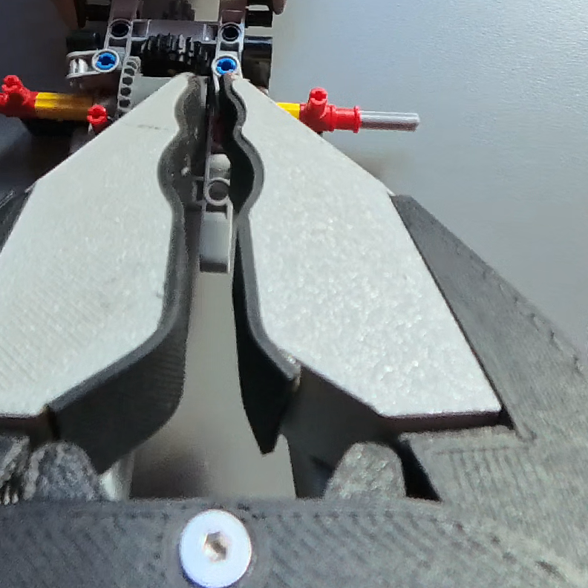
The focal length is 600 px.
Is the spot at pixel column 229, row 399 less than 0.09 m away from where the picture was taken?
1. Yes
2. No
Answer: 2. No
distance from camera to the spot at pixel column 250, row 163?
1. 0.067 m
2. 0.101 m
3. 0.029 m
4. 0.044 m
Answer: 2. 0.101 m
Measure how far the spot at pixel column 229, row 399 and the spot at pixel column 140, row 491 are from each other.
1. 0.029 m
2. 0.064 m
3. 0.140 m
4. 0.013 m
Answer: 1. 0.029 m
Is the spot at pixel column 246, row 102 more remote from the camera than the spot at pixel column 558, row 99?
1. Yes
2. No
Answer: 2. No
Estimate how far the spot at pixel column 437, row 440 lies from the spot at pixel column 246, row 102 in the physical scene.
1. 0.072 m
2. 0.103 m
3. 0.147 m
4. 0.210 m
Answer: 1. 0.072 m
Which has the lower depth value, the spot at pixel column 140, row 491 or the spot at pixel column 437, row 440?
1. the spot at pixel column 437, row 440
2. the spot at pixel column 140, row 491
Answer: 1. the spot at pixel column 437, row 440
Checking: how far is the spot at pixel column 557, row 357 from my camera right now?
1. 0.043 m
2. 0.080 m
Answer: 2. 0.080 m
